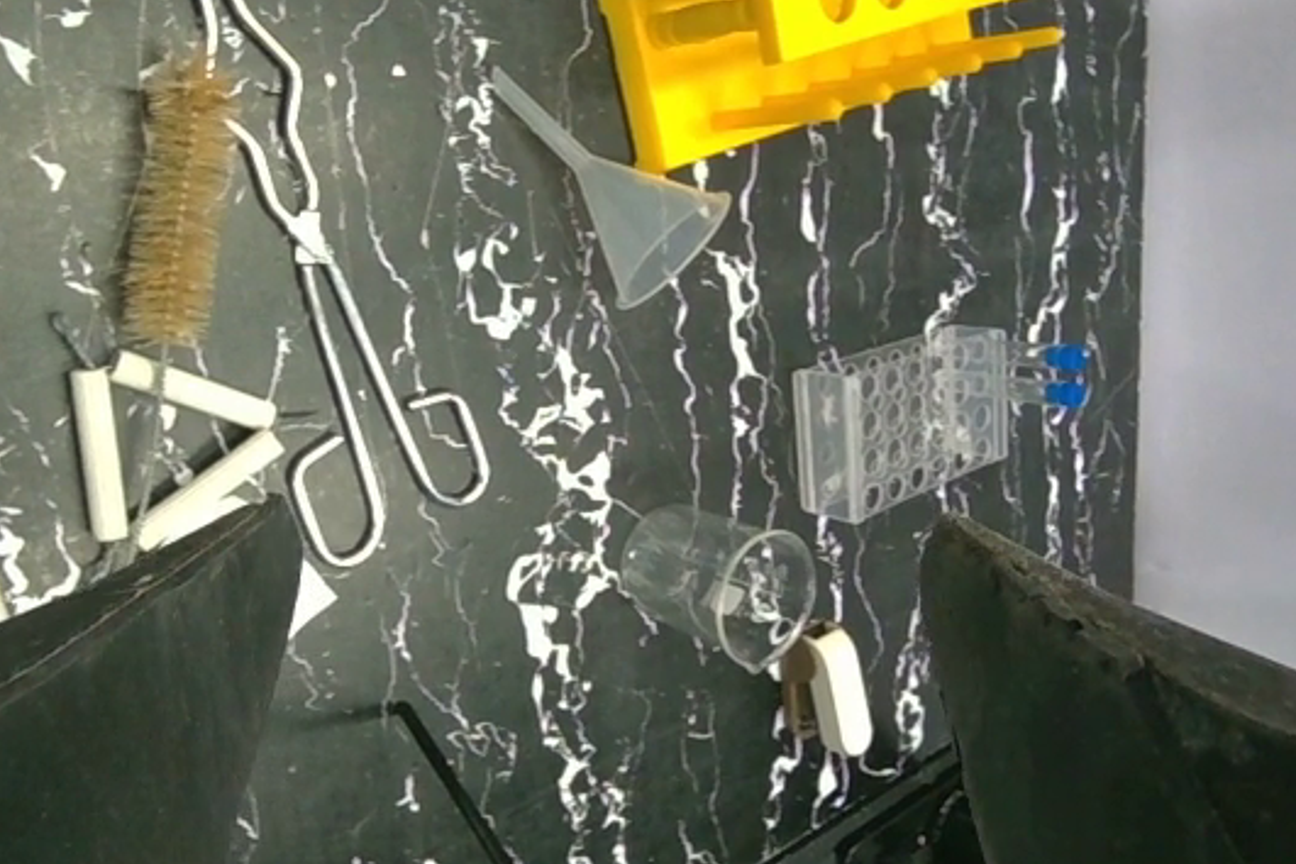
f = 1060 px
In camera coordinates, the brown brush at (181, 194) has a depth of 325 mm.
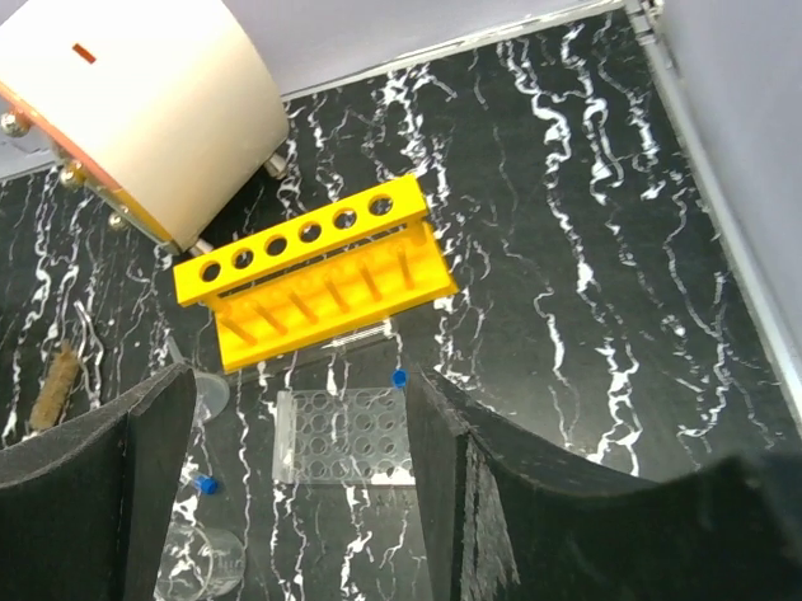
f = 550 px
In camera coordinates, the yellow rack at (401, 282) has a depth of 513 mm.
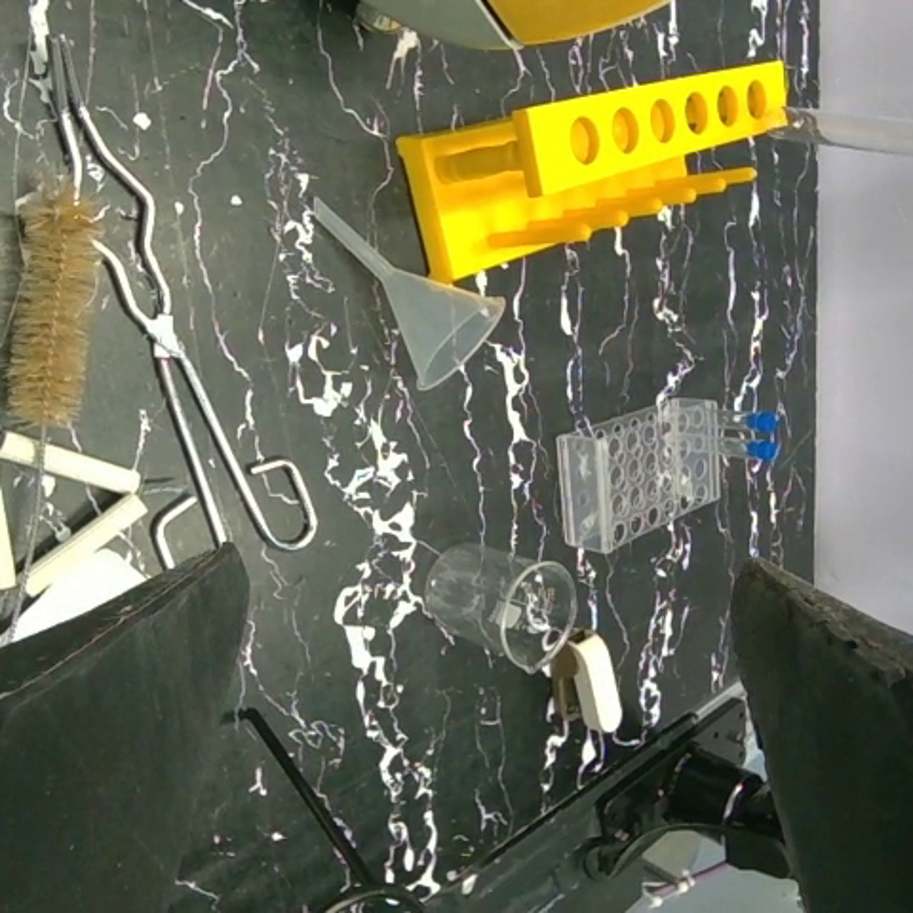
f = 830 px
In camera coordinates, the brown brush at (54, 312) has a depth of 307 mm.
